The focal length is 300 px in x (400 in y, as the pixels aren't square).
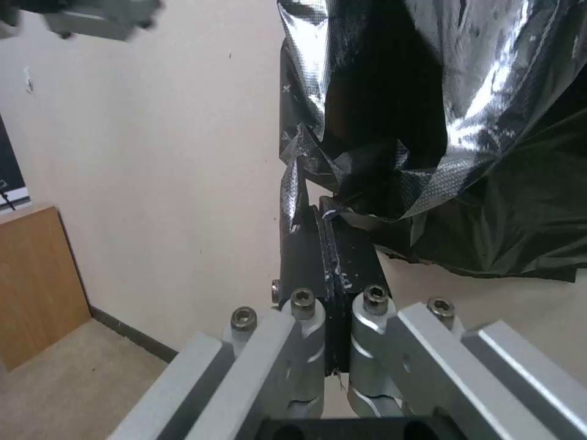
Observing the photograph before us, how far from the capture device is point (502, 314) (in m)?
0.379

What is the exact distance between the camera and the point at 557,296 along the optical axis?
0.340 meters

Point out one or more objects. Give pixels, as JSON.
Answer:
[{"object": "trash bag", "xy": [465, 140]}]

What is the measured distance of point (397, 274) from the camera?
448 mm
